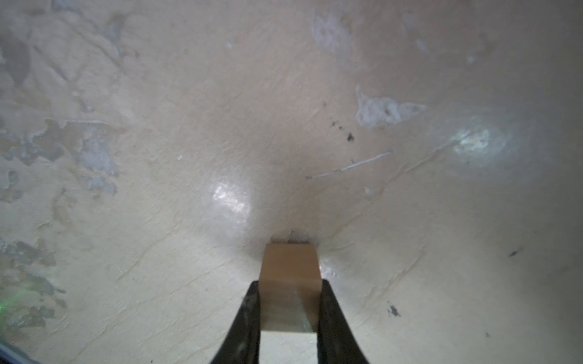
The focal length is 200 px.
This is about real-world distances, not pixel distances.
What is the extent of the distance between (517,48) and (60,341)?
11.09 inches

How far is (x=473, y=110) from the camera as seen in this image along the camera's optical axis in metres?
0.088

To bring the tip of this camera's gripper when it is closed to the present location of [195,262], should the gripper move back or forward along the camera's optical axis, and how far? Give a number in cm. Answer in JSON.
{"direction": "forward", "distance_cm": 1.8}

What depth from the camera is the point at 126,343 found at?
128mm

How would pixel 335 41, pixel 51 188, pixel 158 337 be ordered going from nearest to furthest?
1. pixel 335 41
2. pixel 51 188
3. pixel 158 337

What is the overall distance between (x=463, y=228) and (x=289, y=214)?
0.086 m

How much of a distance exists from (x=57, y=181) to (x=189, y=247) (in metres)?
0.072

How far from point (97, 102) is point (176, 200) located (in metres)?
0.054

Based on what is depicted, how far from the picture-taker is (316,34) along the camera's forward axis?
84mm

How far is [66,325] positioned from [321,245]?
16.4 centimetres

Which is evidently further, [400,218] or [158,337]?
[158,337]

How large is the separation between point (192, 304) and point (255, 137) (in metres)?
0.098

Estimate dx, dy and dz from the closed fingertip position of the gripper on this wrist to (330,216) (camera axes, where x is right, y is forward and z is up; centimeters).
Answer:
(2.2, 0.8, 3.3)

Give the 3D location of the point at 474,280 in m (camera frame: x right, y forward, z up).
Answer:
(0.098, 0.108, -0.050)

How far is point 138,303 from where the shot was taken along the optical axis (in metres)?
0.120

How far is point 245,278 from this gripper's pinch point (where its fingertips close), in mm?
30

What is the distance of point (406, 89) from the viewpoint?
0.088m

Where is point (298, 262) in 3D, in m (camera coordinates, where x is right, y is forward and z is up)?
(0.005, 0.093, -0.035)

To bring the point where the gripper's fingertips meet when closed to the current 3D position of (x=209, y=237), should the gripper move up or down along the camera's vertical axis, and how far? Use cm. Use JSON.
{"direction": "up", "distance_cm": 2.2}

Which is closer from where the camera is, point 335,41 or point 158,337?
point 335,41

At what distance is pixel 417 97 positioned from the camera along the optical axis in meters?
0.088

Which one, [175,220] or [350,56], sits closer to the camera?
[350,56]

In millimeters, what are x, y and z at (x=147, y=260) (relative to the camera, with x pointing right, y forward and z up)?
(-77, 113, -42)

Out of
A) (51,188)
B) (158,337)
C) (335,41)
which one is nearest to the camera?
(335,41)

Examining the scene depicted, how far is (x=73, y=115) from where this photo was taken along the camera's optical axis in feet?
0.315

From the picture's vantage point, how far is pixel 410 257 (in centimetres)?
10.6

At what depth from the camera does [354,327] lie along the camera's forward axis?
11.8cm
